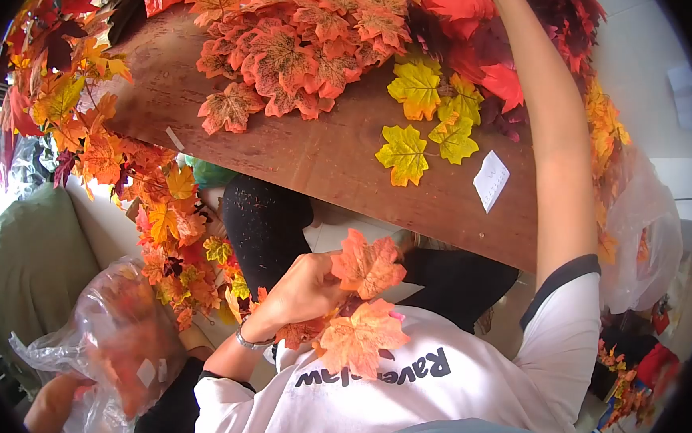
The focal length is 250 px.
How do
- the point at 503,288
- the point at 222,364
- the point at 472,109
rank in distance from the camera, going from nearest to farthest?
the point at 222,364 < the point at 472,109 < the point at 503,288

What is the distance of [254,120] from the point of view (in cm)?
33.0

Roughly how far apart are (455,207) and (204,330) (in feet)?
3.194

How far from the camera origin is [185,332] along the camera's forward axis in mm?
745

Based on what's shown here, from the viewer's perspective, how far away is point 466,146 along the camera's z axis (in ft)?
1.223

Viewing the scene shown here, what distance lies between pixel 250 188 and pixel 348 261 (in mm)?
175

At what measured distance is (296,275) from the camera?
249 millimetres

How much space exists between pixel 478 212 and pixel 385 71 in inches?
11.44

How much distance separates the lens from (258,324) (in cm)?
24.5

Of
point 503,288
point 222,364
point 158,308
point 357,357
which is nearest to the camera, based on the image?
point 357,357

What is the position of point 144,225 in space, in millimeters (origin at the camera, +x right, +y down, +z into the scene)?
(-674, 33, 625)

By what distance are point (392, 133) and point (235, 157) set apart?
239 millimetres

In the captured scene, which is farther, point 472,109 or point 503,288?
point 503,288

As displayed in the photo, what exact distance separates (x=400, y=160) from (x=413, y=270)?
0.364m

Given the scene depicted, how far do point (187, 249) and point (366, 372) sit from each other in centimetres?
80.4

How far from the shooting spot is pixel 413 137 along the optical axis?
0.366 metres

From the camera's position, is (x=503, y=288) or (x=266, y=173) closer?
(x=266, y=173)

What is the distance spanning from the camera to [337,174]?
35.6 cm

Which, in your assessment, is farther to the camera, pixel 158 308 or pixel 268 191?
pixel 158 308

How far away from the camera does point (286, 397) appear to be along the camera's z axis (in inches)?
8.09

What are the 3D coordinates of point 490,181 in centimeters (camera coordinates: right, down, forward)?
(26.5, -6.4, 39.3)

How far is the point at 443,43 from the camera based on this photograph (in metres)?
0.353

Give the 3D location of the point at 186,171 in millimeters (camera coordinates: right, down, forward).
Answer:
(-358, -99, 463)
